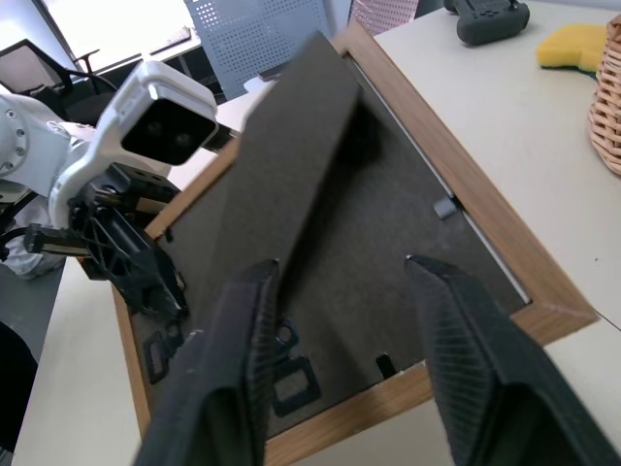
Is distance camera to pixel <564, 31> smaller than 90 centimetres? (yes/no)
yes

